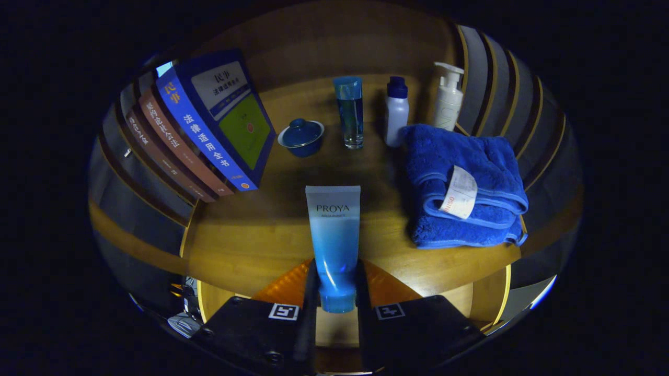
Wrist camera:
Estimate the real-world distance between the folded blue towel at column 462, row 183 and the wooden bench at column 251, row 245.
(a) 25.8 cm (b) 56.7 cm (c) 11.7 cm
a
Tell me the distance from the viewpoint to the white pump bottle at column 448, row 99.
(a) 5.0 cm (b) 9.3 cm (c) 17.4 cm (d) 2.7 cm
c
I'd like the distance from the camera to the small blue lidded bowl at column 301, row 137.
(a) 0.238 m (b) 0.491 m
a
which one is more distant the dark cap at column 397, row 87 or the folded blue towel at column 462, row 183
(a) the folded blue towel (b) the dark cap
b
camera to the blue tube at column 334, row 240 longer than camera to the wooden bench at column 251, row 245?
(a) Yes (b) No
b
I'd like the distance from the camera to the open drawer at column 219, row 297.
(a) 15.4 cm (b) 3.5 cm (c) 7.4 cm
a
